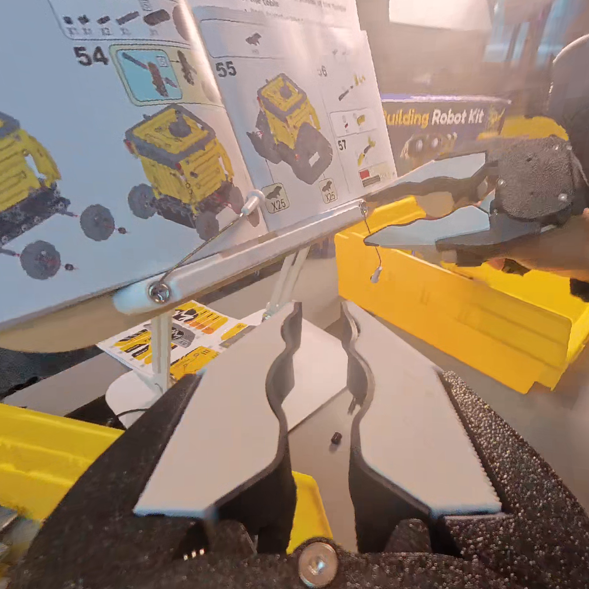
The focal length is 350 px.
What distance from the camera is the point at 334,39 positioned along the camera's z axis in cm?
29.8

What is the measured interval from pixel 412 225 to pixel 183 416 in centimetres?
25.6

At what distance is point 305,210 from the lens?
0.27 metres

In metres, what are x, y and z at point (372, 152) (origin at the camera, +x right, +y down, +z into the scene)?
(0.073, -0.124, 0.330)

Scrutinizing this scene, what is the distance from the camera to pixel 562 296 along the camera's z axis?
44.0 cm

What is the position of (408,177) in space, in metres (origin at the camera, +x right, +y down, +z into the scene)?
(0.104, -0.101, 0.319)

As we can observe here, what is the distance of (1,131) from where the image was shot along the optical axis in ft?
0.52

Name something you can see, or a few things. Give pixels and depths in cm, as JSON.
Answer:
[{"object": "white stand", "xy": [258, 250], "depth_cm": 22.8}, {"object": "open instruction booklet", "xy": [90, 126], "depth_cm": 17.8}]

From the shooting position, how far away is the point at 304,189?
26.9 cm

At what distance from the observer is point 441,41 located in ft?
1.84

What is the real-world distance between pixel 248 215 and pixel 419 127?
0.42m

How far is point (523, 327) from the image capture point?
11.96 inches

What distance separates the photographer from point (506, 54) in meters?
0.58
